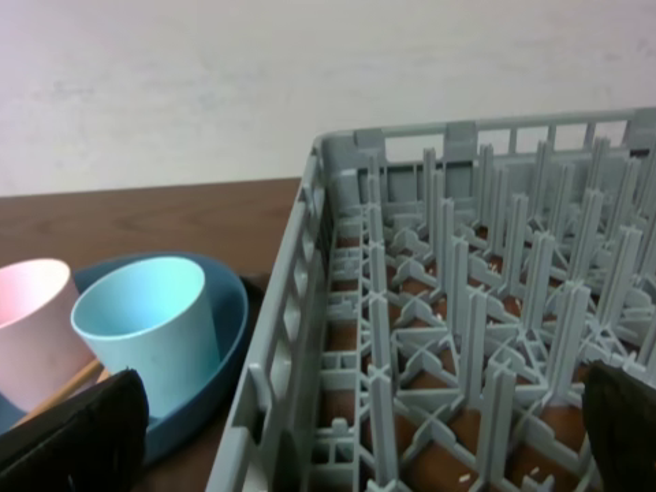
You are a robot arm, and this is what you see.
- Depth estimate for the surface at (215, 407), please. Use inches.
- 11.0 inches or so.
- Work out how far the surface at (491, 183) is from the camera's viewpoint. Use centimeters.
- Approximately 42.9 centimeters.
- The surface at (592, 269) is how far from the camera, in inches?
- About 14.1 inches from the camera.
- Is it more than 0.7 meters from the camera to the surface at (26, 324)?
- No.
